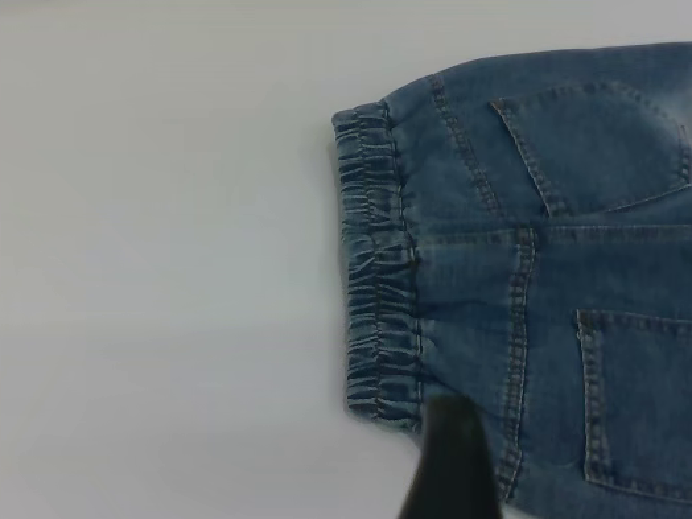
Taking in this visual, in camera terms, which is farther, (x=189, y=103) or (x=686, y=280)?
(x=189, y=103)

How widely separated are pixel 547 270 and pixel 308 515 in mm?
212

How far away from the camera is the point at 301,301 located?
511 mm

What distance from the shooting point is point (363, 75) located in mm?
640

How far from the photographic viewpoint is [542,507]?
0.43 meters

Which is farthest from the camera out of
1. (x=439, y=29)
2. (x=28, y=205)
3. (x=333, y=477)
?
(x=439, y=29)

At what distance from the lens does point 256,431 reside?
1.502 ft

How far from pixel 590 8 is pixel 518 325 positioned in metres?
0.35

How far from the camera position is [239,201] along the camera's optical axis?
0.56m

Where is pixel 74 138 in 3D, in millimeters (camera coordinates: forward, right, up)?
(585, -194, 87)

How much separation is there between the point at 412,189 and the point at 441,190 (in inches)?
0.78

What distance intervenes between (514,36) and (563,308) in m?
0.28

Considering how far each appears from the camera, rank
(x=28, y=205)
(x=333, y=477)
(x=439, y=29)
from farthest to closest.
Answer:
1. (x=439, y=29)
2. (x=28, y=205)
3. (x=333, y=477)

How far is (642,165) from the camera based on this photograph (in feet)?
1.84

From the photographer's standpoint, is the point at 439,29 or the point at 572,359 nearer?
the point at 572,359

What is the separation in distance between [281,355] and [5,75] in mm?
321

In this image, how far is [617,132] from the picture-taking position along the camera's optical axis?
579 millimetres

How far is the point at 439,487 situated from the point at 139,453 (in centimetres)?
38.0

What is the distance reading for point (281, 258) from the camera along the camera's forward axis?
0.53 m

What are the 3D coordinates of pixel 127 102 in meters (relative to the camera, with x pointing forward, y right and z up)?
(0.608, -0.163, 0.117)

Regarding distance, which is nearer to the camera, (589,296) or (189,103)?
(589,296)

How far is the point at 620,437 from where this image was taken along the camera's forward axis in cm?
45.3

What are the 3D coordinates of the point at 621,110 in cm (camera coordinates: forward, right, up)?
(60.1, 20.3, 11.0)
